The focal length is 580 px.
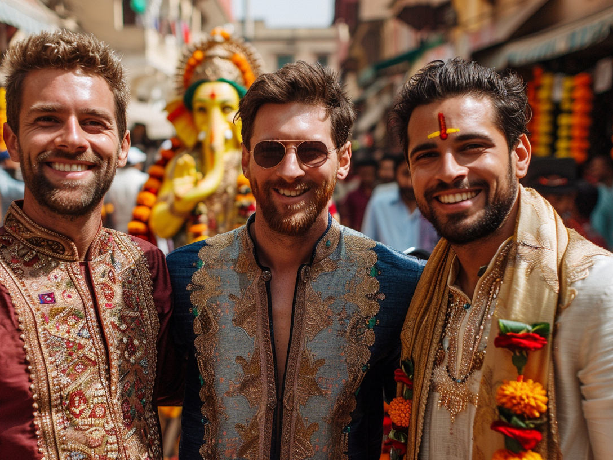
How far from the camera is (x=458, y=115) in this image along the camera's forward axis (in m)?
1.91

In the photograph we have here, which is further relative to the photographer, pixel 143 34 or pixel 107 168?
pixel 143 34

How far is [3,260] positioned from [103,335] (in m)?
0.40

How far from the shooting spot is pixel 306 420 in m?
2.05

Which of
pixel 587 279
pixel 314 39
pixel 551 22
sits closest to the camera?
pixel 587 279

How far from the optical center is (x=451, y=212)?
1875 millimetres

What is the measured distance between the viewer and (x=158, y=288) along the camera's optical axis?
220cm

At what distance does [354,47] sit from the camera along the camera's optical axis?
27.4 meters

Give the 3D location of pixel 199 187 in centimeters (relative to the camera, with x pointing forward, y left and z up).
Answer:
(388, 72, 29)

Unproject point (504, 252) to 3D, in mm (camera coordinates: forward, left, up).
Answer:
(1866, -633, -73)

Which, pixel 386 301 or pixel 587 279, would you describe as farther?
pixel 386 301

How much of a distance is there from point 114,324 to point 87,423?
12.6 inches

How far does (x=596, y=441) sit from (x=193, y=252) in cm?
154

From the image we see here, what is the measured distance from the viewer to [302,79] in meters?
2.23

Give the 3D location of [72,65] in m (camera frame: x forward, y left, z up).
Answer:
(1.92, 0.79, 0.55)

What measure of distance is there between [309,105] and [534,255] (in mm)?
1006

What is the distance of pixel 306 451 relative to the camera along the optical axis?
2.03 metres

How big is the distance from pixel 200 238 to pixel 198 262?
1.71 meters

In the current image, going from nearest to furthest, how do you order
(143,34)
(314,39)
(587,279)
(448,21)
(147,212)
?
(587,279) < (147,212) < (448,21) < (143,34) < (314,39)

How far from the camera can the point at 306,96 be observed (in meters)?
2.24

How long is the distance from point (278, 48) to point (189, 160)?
4126 centimetres

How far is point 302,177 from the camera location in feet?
7.09
